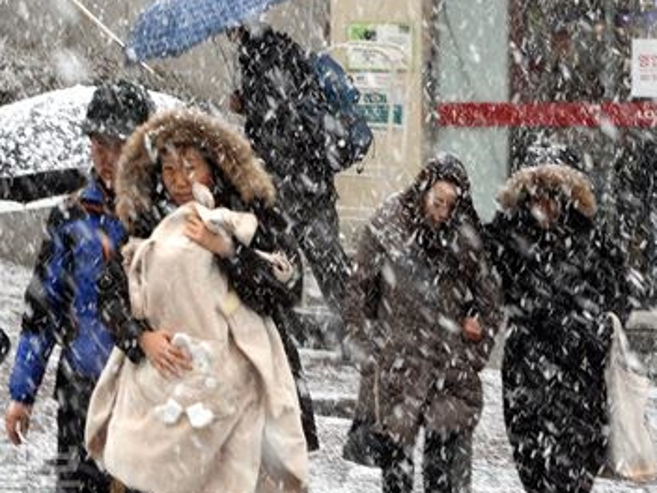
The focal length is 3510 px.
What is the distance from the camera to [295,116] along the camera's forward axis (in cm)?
1881

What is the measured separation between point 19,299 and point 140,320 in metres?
14.6

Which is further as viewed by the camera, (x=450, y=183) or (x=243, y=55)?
(x=243, y=55)

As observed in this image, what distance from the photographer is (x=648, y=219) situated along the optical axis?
1062 inches

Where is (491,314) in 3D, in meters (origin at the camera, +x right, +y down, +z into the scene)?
(0.63, 0.26, 13.59)

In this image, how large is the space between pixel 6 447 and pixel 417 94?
10.3 m

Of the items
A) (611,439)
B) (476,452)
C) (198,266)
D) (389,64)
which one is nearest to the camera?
(198,266)

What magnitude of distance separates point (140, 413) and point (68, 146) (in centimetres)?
215

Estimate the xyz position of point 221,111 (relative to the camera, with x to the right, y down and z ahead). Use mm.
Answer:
(-840, -1060, 27564)

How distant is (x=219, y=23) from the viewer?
60.3 ft

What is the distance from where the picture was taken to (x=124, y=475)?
9774 millimetres

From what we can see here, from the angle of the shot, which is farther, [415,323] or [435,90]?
[435,90]

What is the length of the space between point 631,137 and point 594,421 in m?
13.9

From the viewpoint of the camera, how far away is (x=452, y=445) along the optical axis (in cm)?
1377

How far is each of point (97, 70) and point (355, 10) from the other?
2.21 metres

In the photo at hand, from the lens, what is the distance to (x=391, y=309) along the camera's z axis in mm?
13727

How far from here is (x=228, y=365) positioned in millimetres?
9795

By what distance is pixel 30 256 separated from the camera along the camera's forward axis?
86.1 ft

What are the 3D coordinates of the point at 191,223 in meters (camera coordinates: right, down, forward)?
(-0.38, -0.07, 9.82)

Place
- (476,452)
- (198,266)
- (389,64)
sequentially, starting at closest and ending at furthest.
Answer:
(198,266) → (476,452) → (389,64)

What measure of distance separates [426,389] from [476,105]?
14.1m

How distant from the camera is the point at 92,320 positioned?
1075 centimetres

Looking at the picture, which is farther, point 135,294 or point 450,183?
point 450,183
